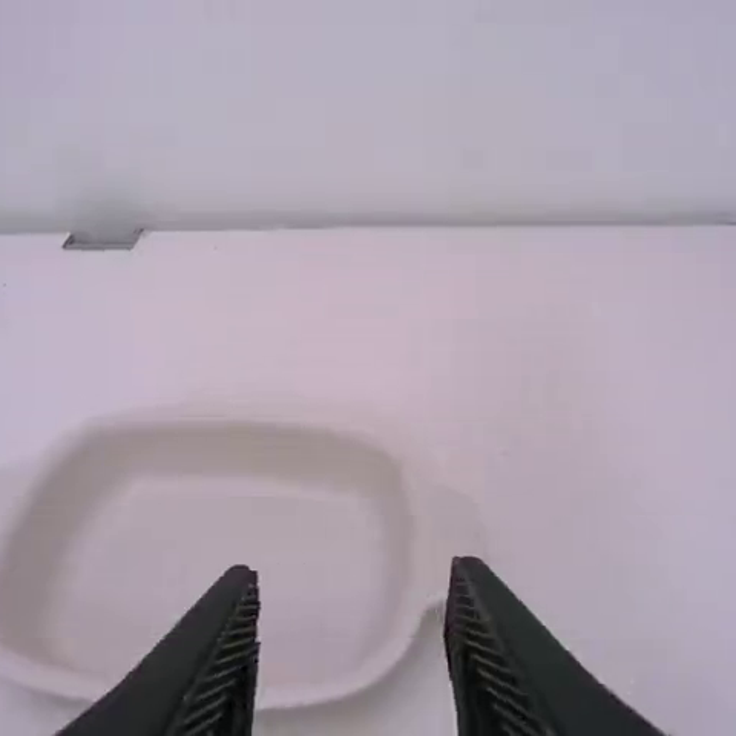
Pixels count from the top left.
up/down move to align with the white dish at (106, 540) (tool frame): 14 centimetres down
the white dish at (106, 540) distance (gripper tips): 25 centimetres
